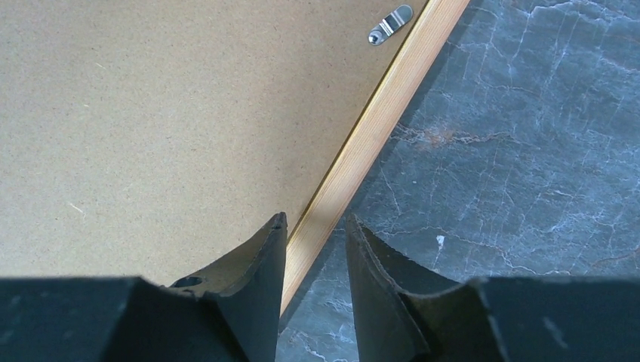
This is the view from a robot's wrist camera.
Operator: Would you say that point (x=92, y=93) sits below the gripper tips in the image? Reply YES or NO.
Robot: NO
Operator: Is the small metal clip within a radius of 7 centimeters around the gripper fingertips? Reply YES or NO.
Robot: NO
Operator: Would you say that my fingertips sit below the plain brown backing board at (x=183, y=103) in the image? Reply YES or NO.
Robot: YES
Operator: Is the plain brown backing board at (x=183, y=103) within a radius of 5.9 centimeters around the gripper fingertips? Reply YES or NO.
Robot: NO
